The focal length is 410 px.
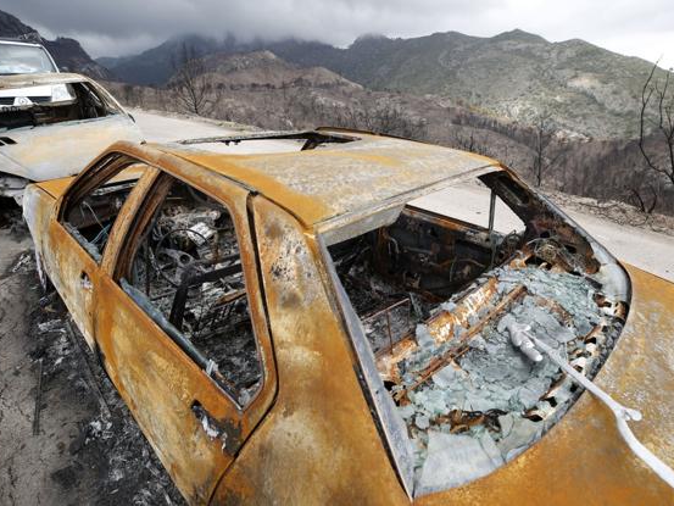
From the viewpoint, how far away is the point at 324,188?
1.40 meters

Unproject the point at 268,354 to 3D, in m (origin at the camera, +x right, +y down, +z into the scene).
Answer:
(-0.19, 0.28, 1.15)

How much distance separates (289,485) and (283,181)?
3.05 ft

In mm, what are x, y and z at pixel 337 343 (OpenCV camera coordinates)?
(0, 238, 1073)

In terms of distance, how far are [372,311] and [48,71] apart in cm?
784

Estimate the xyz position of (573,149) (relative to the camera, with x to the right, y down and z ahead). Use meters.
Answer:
(18.89, -8.27, 32.18)

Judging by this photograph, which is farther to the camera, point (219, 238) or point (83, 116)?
point (83, 116)

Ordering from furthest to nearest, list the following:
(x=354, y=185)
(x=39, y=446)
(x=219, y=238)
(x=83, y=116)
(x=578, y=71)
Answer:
(x=578, y=71) → (x=83, y=116) → (x=219, y=238) → (x=39, y=446) → (x=354, y=185)

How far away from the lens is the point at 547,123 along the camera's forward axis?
160ft

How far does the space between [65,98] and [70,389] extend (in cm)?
562

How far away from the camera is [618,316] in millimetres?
1592

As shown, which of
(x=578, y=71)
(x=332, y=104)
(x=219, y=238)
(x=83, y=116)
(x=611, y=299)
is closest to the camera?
(x=611, y=299)

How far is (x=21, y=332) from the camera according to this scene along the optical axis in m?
3.08

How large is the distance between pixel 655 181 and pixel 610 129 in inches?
1334

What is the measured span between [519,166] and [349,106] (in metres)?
22.6

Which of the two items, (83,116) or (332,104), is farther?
(332,104)

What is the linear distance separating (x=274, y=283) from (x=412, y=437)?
1.88 ft

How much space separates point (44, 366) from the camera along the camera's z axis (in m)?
2.74

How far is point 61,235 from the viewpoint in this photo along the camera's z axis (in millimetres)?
2400

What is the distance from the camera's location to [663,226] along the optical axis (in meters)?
5.71

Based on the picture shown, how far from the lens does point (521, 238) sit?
2.28 metres

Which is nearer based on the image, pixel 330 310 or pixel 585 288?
pixel 330 310

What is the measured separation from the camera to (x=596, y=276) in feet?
6.25
